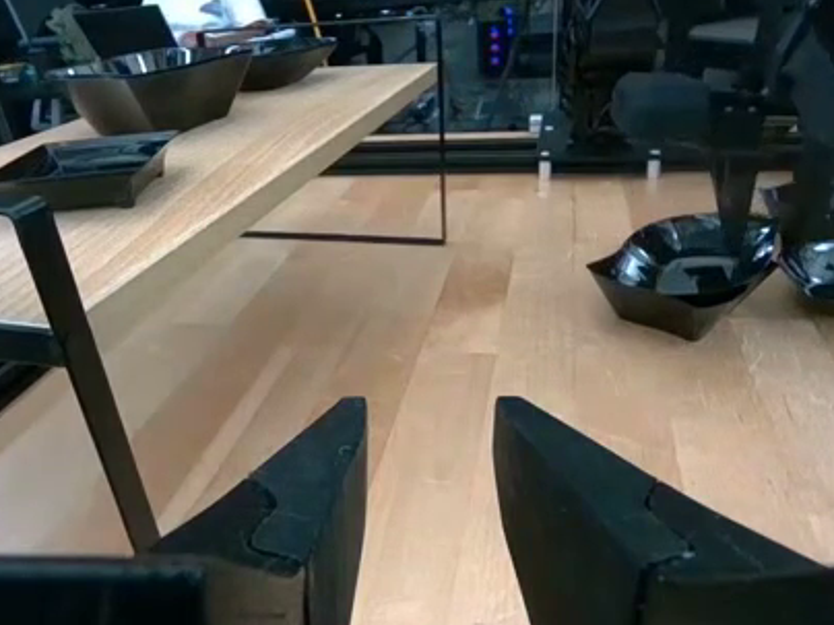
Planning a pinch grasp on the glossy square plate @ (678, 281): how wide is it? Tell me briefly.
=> Best guess: 10.7 cm.
